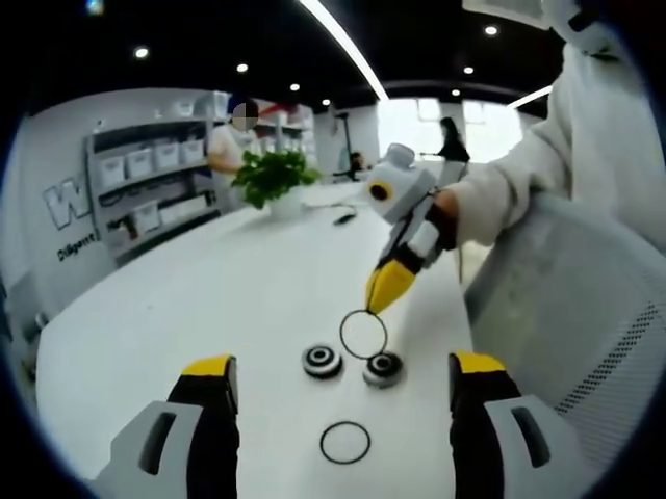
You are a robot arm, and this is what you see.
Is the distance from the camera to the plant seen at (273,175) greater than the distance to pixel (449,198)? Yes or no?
yes
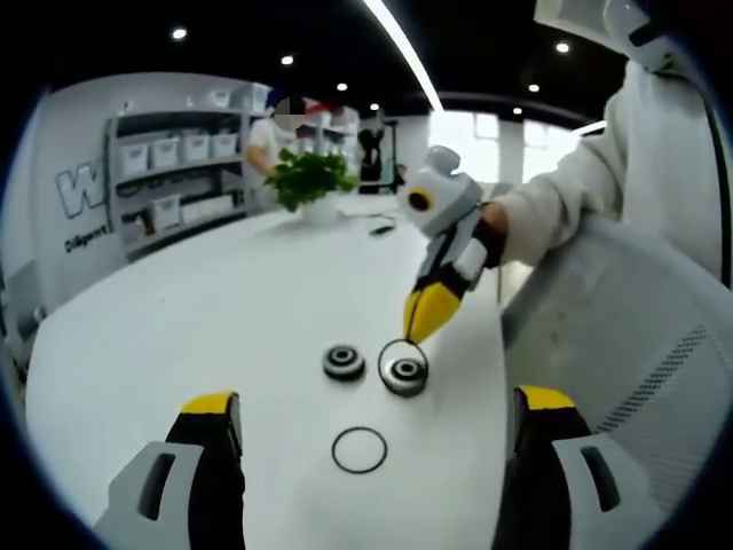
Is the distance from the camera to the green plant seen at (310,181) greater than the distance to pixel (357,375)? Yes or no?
yes
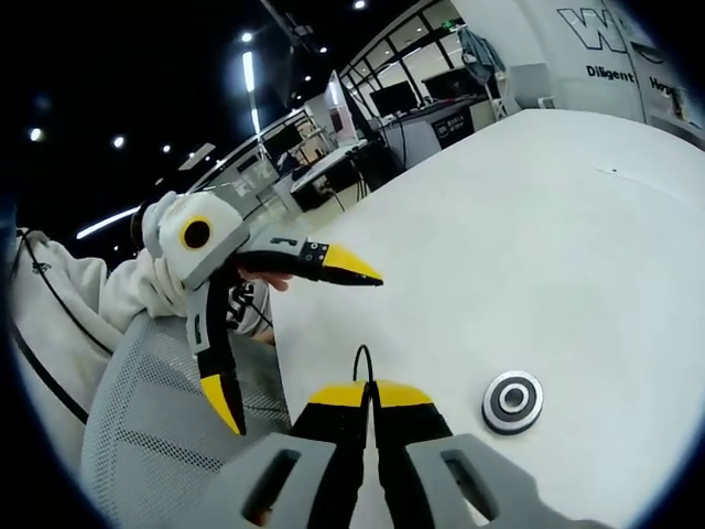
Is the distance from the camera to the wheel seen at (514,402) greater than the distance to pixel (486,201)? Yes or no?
no
